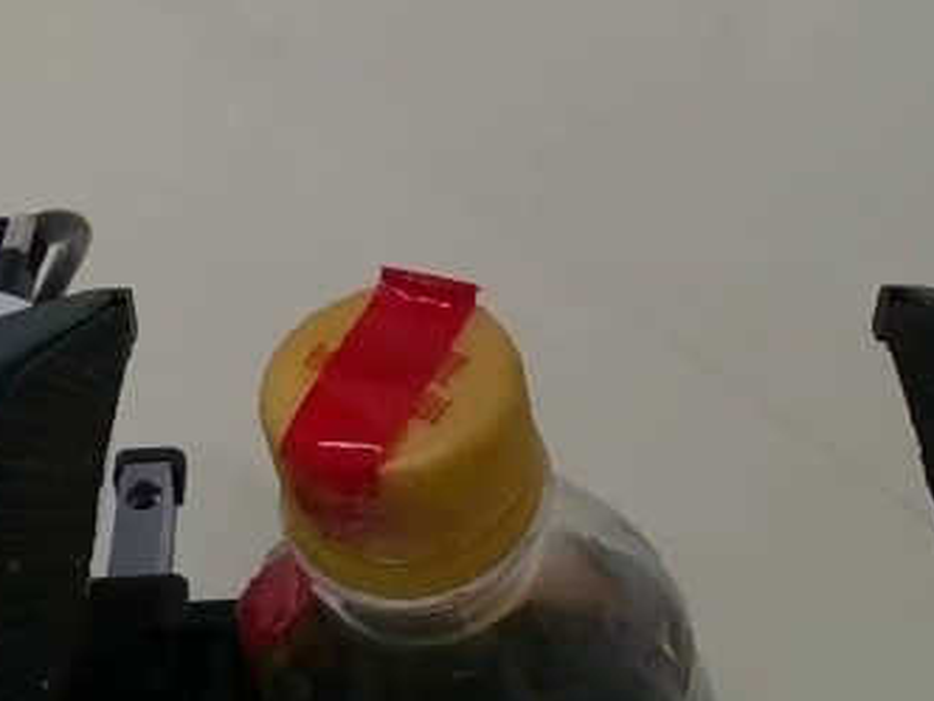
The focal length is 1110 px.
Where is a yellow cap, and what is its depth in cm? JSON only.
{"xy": [459, 482], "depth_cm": 9.9}
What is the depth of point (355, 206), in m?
0.426
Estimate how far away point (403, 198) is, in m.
0.428
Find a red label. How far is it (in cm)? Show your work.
Pixel: (361, 401)
Opposite edges: (304, 507), (453, 282)
Size in pixels = √((453 - 304)² + (507 - 282)²) = 270 px
Real size ≈ 2.7 cm
Distance = focal length × real size / size in pixels = 1110 × 2.7 / 270 = 11.1 cm
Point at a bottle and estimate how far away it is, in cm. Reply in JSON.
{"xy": [468, 640], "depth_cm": 12.0}
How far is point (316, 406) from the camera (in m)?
0.102
